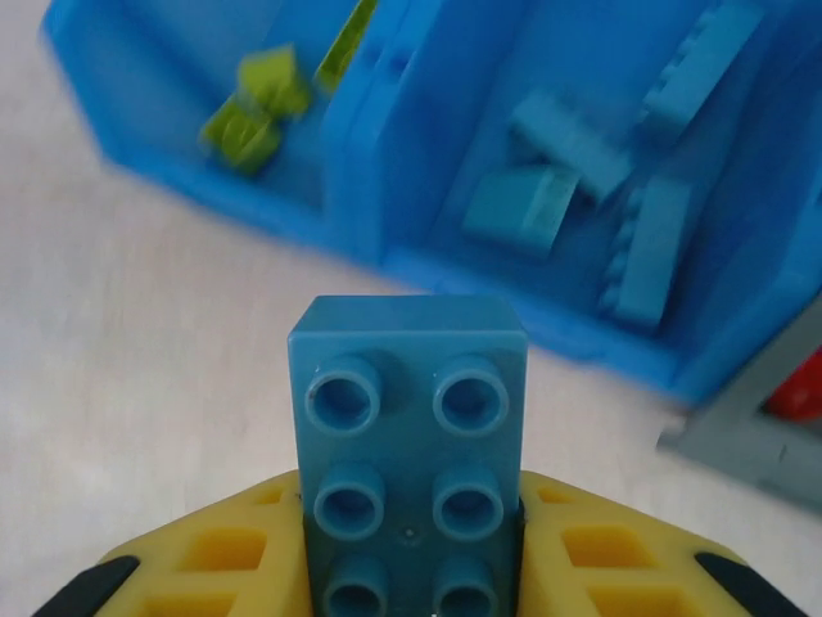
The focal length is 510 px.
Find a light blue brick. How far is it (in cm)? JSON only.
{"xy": [546, 122], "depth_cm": 24.1}
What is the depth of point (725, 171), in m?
0.248
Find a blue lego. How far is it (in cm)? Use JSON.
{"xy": [409, 382], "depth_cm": 6.7}
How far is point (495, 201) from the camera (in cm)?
25.1
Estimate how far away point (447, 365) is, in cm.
6.5
